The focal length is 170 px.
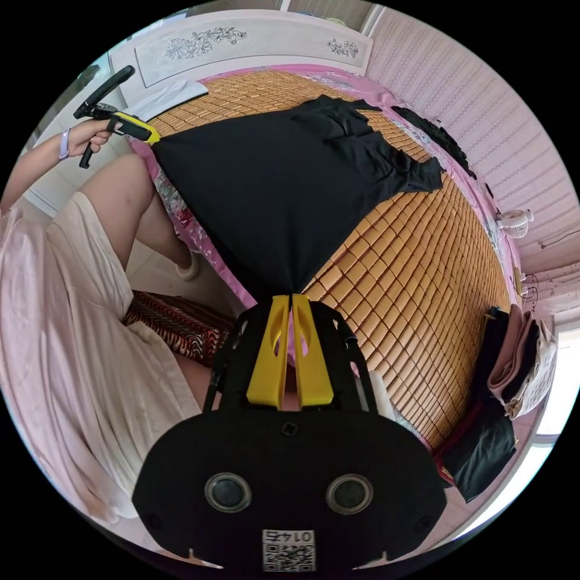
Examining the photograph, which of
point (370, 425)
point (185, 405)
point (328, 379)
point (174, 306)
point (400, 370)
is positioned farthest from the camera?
point (174, 306)

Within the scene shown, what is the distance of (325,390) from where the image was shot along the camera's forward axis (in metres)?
0.060

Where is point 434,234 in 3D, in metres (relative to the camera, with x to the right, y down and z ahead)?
(0.349, -0.144, 0.299)

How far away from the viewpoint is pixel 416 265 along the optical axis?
270mm

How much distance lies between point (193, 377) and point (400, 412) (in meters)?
0.351

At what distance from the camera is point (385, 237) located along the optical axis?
0.268 m

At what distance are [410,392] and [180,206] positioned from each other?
21.53 inches

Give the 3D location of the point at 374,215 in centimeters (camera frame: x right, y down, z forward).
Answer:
(15.8, -14.6, 27.0)

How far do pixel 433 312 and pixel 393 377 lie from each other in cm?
15.3

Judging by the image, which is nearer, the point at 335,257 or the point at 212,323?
the point at 335,257

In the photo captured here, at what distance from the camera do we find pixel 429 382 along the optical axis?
242 millimetres

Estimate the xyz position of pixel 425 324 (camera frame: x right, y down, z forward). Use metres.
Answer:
(0.256, 0.054, 0.253)

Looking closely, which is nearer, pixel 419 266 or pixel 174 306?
pixel 419 266

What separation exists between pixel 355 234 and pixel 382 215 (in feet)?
0.289

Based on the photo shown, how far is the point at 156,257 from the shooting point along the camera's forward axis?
2.327 feet

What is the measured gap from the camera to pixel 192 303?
0.555 m

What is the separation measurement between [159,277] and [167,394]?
79.3 cm

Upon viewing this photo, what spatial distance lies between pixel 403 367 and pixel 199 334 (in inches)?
14.54

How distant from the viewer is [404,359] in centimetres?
23.8

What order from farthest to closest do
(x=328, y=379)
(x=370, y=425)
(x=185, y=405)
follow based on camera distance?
(x=185, y=405) → (x=328, y=379) → (x=370, y=425)

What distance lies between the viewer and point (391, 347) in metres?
0.237

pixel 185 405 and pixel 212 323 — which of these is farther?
pixel 212 323

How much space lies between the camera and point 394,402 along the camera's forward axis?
0.227 metres
